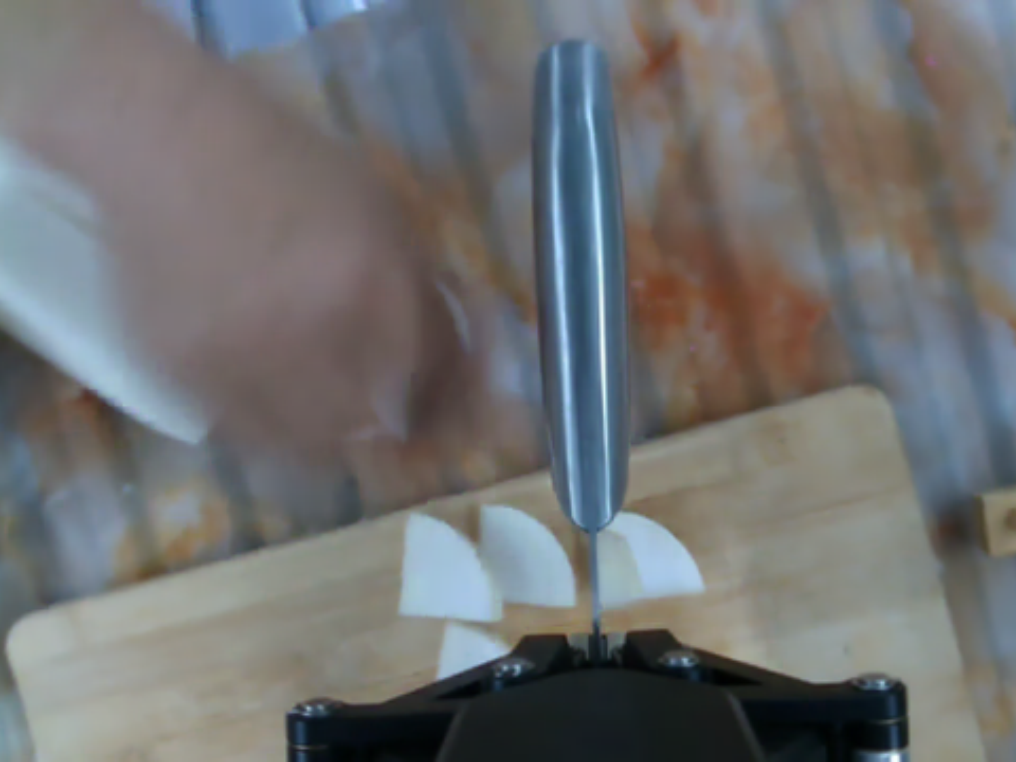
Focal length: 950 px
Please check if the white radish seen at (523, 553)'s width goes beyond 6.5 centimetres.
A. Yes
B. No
B.
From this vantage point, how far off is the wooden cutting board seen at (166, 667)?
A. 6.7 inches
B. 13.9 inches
B.
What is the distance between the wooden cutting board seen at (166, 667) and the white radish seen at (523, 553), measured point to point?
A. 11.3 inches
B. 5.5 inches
B.
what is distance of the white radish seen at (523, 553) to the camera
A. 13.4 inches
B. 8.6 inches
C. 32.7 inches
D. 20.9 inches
A.
